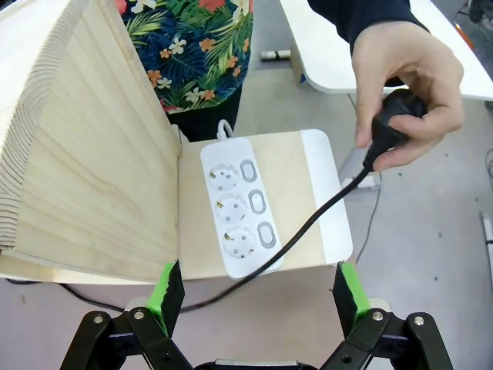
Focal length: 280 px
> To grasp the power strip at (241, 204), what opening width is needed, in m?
0.07 metres
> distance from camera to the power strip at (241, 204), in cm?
33 centimetres
